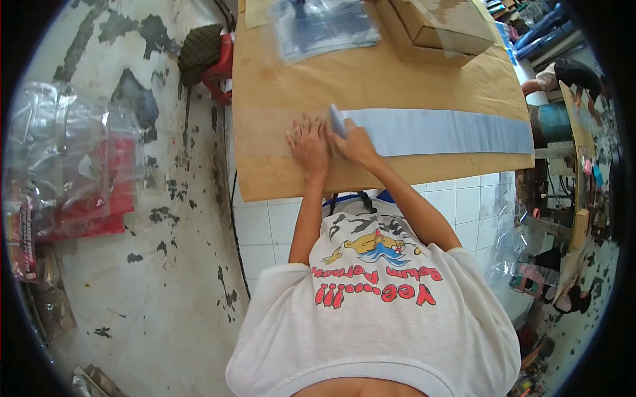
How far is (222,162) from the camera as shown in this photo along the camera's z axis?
1308 millimetres

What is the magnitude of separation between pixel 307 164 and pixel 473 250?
1741 mm

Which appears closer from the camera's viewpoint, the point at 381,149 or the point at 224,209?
the point at 381,149

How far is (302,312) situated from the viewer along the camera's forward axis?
0.214m

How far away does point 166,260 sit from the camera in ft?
2.265

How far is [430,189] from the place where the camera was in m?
1.352

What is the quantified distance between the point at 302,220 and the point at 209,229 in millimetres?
894

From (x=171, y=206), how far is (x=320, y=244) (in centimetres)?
80.0

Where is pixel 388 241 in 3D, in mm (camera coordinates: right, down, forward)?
(123, 76, 316)

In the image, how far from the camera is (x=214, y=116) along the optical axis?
47.59 inches

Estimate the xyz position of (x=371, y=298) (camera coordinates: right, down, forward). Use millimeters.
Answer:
(64, 115, 200)

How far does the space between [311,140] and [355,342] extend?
0.406 metres

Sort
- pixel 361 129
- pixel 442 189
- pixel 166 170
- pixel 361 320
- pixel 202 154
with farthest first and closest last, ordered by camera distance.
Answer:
pixel 442 189 > pixel 202 154 > pixel 166 170 > pixel 361 129 > pixel 361 320

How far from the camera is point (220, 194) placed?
1.284 m

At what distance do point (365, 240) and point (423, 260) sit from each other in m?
0.106

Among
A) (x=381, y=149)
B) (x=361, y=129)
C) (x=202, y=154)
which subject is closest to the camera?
(x=361, y=129)

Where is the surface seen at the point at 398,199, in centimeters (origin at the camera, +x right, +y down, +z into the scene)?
(17.1, 0.9, 38.6)

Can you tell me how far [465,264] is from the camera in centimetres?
24.4

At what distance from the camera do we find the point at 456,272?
22.7 centimetres

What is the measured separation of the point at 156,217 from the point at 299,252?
687mm

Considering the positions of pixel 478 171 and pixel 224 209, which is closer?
pixel 478 171

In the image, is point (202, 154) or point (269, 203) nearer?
point (202, 154)

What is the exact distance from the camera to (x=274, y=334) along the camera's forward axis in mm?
206
